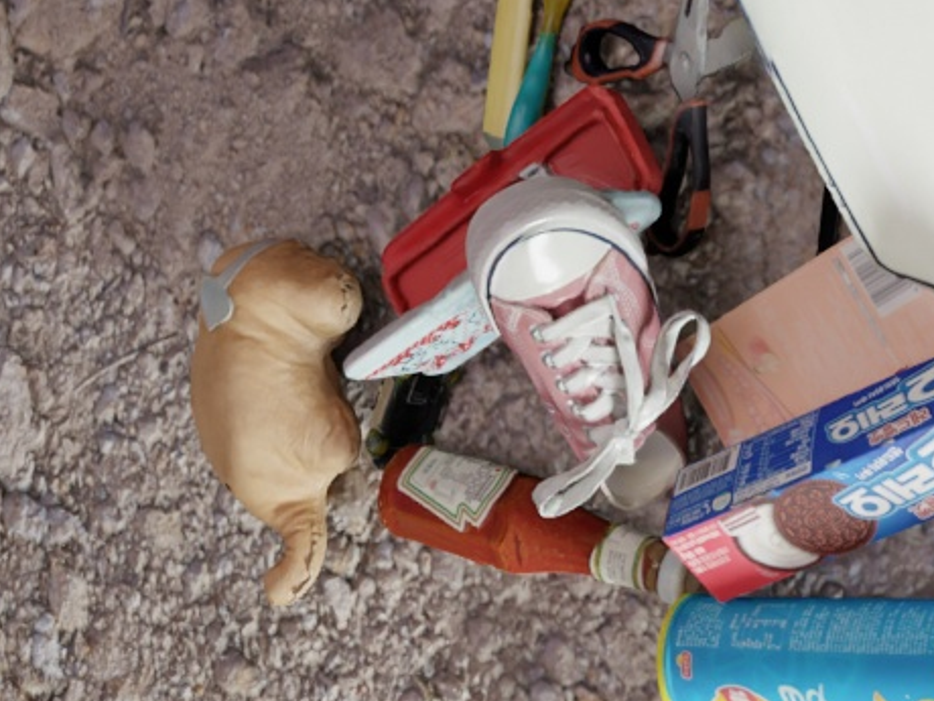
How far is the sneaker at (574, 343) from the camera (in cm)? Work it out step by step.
Edges: (542, 170), (642, 507)
Actual size across the view ≈ 18.3 cm
Apparent size = √((642 − 542)² + (507 − 170)²) = 352 px
Focal length ≈ 1860 px
Depth = focal length × actual size ÷ apparent size = 1860 × 18.3 ÷ 352 = 96.7 cm
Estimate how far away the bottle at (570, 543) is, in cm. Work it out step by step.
Edges: (379, 482), (698, 587)
Actual size across the view ≈ 19.5 cm
Apparent size = √((698 − 379)² + (587 − 482)²) = 336 px
Depth = focal length × actual size ÷ apparent size = 1860 × 19.5 ÷ 336 = 107.9 cm
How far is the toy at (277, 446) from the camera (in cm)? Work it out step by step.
Edges: (279, 239), (272, 605)
Actual size across the view ≈ 23.2 cm
Apparent size = √((279 − 272)² + (605 − 239)²) = 366 px
Depth = focal length × actual size ÷ apparent size = 1860 × 23.2 ÷ 366 = 117.9 cm
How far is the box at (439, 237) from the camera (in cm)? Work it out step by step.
Edges: (344, 373), (649, 143)
Actual size across the view ≈ 21.5 cm
Apparent size = √((649 − 344)² + (373 − 143)²) = 382 px
Depth = focal length × actual size ÷ apparent size = 1860 × 21.5 ÷ 382 = 104.7 cm
